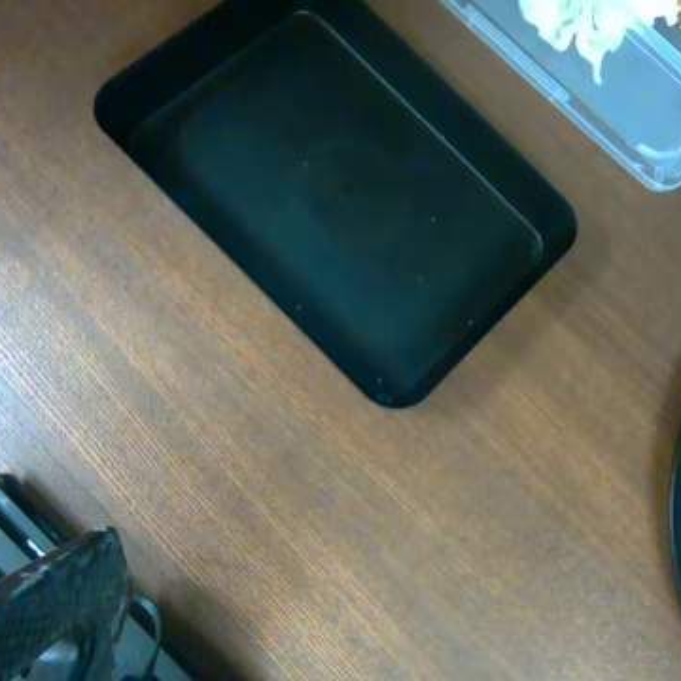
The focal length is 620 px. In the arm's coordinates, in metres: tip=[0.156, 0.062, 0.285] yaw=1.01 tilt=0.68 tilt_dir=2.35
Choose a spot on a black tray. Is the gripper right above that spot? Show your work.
Black tray: at (335, 167)
Where the gripper would land: (337, 491)
Offset right in the picture ≈ -0.012 m
Offset up in the picture ≈ 0.216 m
Picture right, in the arm's axes = (cos(yaw), sin(yaw)) = (cos(1.01), sin(1.01)) = (0.532, 0.847)
Picture up, in the arm's axes = (-sin(yaw), cos(yaw)) = (-0.847, 0.532)
Move = offset right × picture right + offset up × picture up = -0.012 × (0.532, 0.847) + 0.216 × (-0.847, 0.532) = (-0.189, 0.105) m
Goal = tip + move = (0.156, 0.062) + (-0.189, 0.105) = (-0.033, 0.167) m
Distance to move = √((-0.189)² + 0.105²) = 0.216 m
Lined up (within 0.02 m)? 0.216 ≥ 0.02, so no
